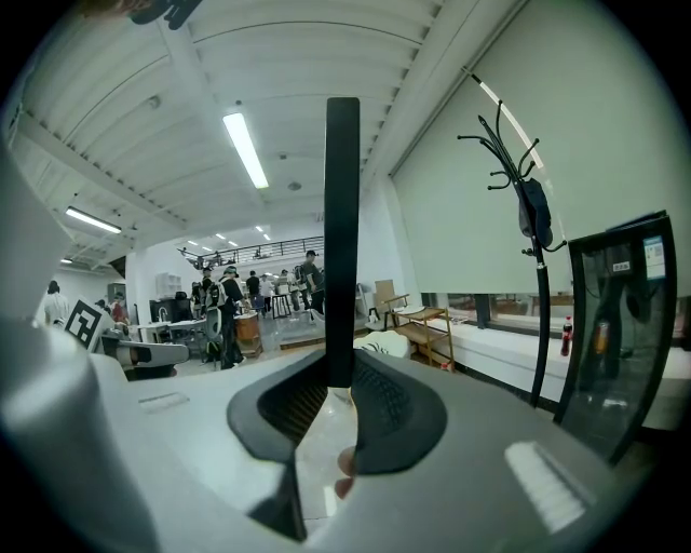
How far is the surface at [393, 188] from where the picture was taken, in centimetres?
224.3 cm
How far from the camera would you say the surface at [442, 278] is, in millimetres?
1635 mm
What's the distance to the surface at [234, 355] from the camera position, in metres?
2.129 m
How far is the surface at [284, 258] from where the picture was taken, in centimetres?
475.5 cm
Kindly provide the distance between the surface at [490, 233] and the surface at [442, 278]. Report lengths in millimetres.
740 mm
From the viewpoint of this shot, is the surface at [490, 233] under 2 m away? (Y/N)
Y
